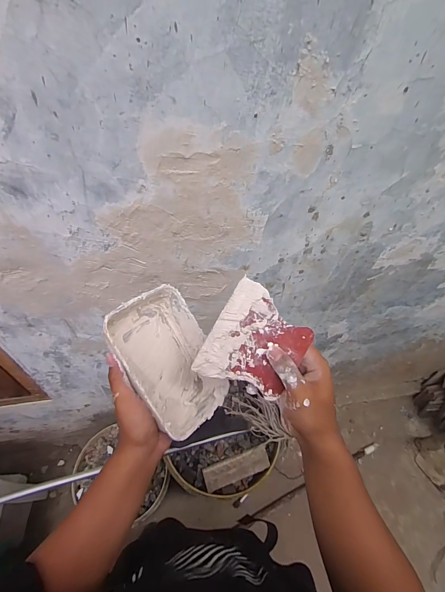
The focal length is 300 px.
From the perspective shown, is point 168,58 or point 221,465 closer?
point 168,58

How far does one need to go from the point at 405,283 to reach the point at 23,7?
90.5 cm

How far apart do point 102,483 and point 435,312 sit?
107.4 centimetres

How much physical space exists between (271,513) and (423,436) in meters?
0.946

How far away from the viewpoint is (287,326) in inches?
13.74

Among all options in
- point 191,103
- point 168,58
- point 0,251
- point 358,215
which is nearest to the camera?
point 168,58

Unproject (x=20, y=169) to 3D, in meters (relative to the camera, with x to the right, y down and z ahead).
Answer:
(-0.275, -0.173, 0.413)

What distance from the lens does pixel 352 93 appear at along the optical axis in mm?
410

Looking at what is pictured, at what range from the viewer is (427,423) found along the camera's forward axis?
162.1cm

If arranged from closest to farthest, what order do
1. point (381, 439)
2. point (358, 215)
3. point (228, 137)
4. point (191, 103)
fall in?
point (191, 103) < point (228, 137) < point (358, 215) < point (381, 439)

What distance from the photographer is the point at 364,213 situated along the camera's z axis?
591 mm

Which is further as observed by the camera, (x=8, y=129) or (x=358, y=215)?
(x=358, y=215)

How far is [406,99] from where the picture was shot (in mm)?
431

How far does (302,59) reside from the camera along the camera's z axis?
370 mm

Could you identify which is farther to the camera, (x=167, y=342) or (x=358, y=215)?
(x=358, y=215)

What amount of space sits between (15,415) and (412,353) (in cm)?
153.8

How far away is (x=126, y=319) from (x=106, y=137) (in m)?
0.241

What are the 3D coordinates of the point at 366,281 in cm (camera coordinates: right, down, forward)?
(36.8, -3.7, 77.5)

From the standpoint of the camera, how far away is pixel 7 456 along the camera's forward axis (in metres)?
1.262

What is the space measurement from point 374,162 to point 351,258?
237 mm

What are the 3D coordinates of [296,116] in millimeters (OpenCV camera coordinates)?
(103, -250, 422)

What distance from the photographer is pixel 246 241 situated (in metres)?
0.589

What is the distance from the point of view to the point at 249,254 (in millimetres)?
619
